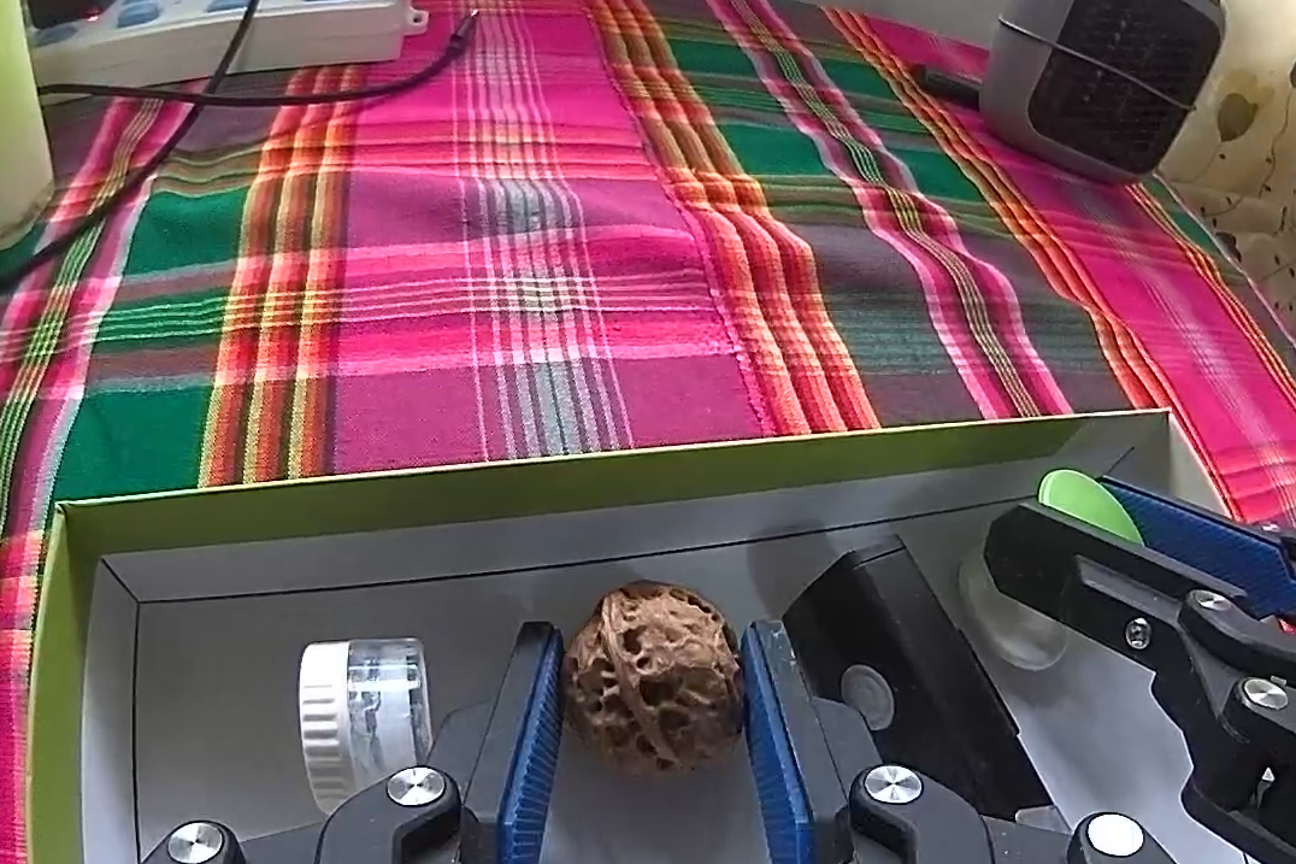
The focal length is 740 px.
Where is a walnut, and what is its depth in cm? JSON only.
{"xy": [653, 688], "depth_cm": 10.6}
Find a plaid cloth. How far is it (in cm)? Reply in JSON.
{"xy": [660, 215], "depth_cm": 21.0}
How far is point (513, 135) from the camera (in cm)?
22.2
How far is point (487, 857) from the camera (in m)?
0.071
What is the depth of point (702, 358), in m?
0.181
